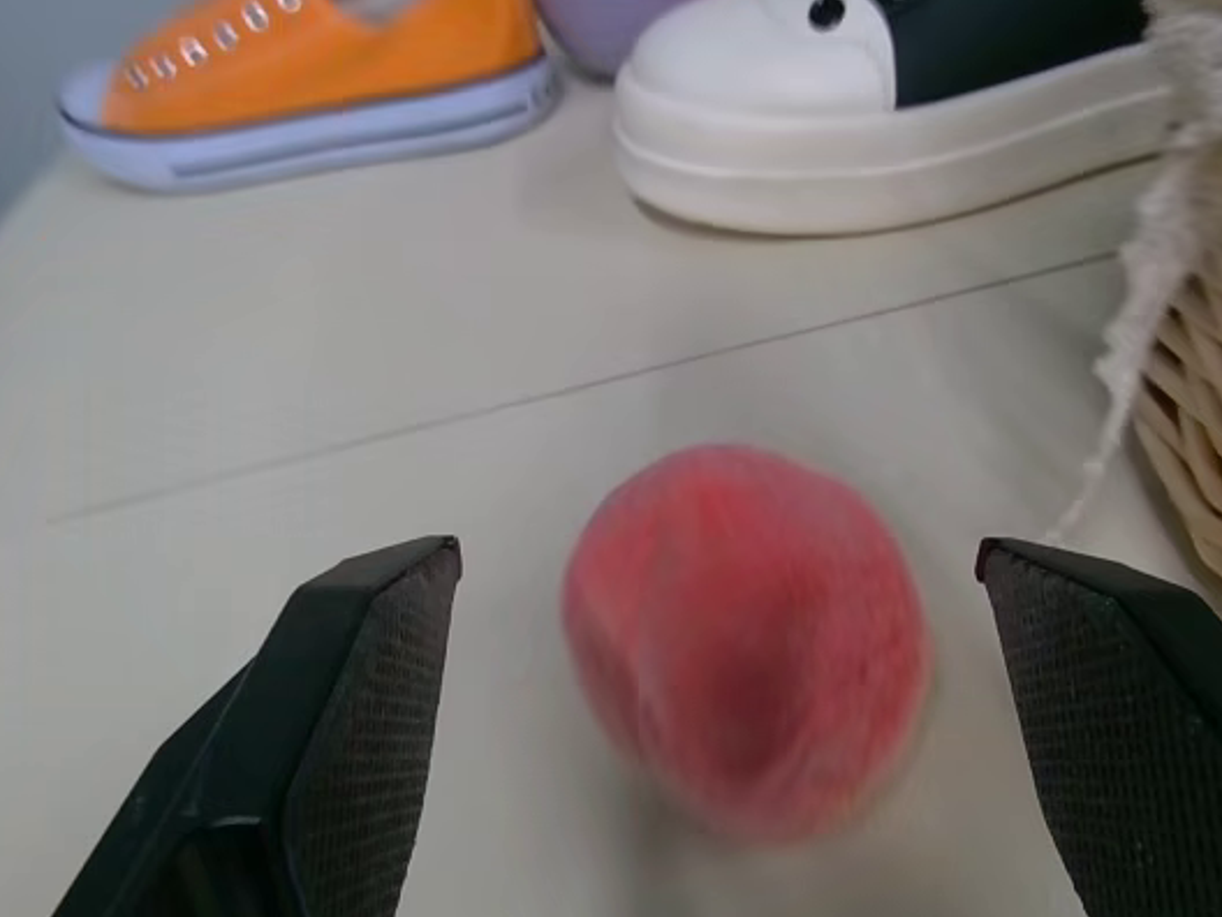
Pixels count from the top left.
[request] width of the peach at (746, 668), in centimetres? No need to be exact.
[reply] Approximately 6 centimetres.
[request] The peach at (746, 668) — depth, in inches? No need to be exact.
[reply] The depth is 5 inches.
